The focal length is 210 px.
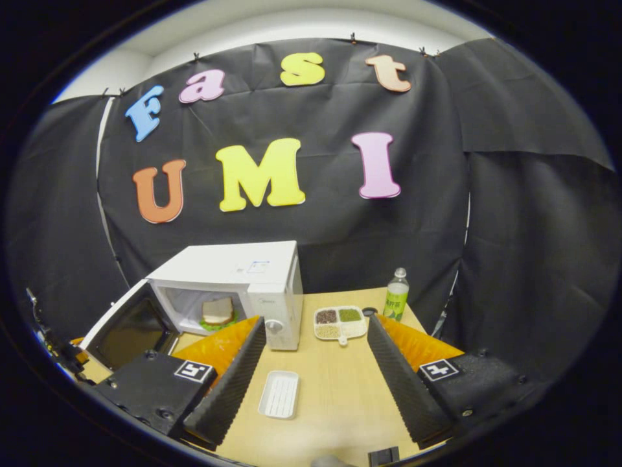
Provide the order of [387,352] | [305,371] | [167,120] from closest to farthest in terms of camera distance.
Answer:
[387,352], [305,371], [167,120]

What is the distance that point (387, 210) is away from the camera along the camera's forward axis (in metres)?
0.812

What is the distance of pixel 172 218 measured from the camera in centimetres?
81.4

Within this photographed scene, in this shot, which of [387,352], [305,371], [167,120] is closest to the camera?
[387,352]

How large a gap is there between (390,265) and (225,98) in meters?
1.130

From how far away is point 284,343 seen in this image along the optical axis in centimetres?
47.3

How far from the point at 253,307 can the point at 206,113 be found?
2.901 feet

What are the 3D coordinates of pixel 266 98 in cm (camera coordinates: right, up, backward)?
(-18.8, 65.9, -69.5)

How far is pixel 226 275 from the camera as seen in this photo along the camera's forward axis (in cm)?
48.1

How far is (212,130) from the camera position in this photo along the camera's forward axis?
713 mm

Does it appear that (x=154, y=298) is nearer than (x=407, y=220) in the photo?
Yes

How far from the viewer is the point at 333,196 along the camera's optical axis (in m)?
0.818

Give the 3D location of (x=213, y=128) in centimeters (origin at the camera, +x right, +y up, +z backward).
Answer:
(-41.6, 51.6, -70.9)

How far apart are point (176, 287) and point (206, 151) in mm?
633

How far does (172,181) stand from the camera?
2.508 feet

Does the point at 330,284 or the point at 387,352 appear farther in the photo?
the point at 330,284

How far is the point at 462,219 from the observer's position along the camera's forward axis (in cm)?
78.7

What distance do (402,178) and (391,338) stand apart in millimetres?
816

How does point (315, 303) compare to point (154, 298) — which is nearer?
point (154, 298)

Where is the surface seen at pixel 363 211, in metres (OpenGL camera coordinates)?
(0.213, 0.103, -0.813)

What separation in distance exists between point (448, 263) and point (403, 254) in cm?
27.0

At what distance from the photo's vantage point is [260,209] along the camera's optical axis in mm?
828

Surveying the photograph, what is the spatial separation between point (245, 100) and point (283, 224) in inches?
25.57
